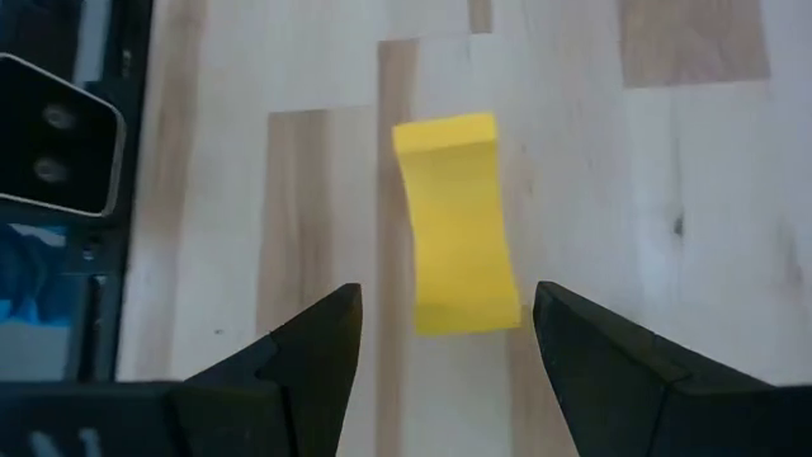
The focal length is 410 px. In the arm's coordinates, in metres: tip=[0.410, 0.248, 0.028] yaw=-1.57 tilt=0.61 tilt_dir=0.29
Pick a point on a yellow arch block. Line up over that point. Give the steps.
Yellow arch block: at (456, 222)
Spot straight below the gripper: (452, 302)
Offset right in the image: about 0.002 m
Offset up in the image: about 0.024 m
Image right, in the arm's axes = (cos(yaw), sin(yaw)) = (cos(-1.57), sin(-1.57)) = (0.001, -1.000)
Image up, in the arm's axes = (-sin(yaw), cos(yaw)) = (1.000, 0.001)
Move = offset right * image right + offset up * image up = 0.002 * (0.001, -1.000) + 0.024 * (1.000, 0.001) = (0.024, -0.002) m
Goal = tip + move = (0.410, 0.248) + (0.024, -0.002) = (0.434, 0.246) m
Distance to move = sqrt(0.024^2 + (-0.002)^2) = 0.024 m
Already lined up (within 0.02 m)? 0.024 >= 0.02, so no
